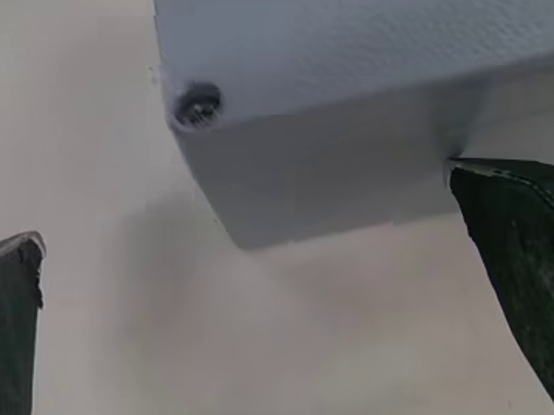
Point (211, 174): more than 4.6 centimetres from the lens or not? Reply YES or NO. YES
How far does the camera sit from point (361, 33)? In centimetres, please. 8.2 centimetres
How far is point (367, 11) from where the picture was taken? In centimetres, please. 8.4 centimetres
